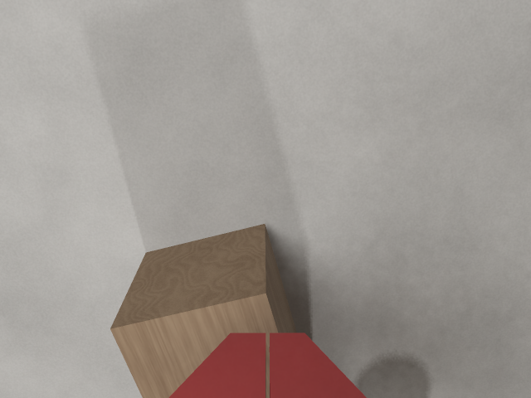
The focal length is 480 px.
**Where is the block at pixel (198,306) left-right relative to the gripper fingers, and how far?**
From here, 1.9 cm left.

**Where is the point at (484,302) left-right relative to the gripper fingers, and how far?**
From here, 8.4 cm right.

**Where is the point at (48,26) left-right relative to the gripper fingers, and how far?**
From here, 6.7 cm left.

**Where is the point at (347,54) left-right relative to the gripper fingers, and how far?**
From here, 2.5 cm right.

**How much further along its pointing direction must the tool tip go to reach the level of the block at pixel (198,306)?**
It's 2.5 cm.

